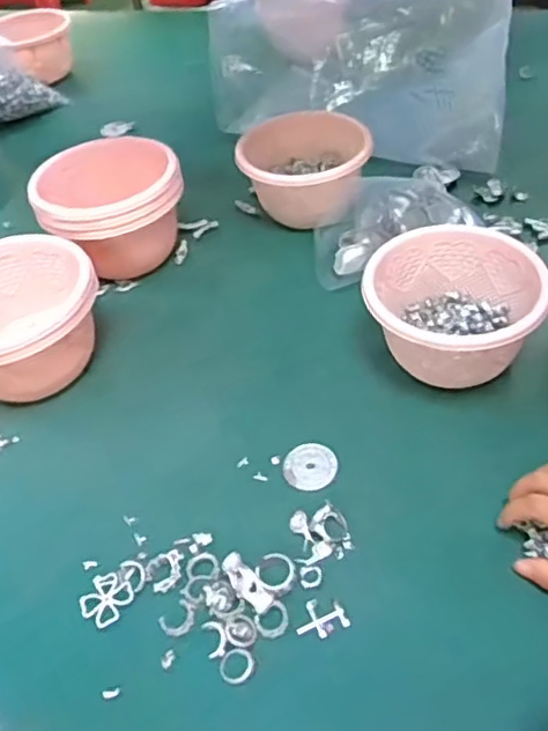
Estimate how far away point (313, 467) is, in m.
0.539
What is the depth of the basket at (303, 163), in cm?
77.2
